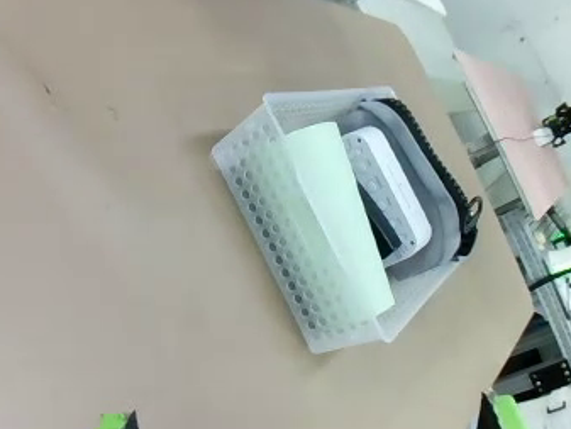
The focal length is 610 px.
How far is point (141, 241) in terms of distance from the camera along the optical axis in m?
0.409

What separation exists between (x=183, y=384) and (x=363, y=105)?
1.208 ft

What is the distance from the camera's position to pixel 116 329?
362mm

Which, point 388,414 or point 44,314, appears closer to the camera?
point 44,314

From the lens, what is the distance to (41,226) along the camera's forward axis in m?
0.349

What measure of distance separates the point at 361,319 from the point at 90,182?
22.3 centimetres

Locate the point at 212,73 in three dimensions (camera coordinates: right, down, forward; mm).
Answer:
(-67, -132, 561)

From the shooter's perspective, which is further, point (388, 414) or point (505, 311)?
point (505, 311)

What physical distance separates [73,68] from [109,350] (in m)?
0.208

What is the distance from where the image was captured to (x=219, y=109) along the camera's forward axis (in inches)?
21.44

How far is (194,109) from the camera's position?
51.7cm

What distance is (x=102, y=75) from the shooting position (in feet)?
1.461

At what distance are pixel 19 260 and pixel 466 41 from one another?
2887mm

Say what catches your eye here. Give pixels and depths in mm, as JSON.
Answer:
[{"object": "grey pouch", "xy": [427, 187], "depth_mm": 625}]

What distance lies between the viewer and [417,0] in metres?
1.568

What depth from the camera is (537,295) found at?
2.134 meters

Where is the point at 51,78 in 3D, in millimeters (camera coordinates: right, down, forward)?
(-163, -96, 403)

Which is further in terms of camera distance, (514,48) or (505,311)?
(514,48)
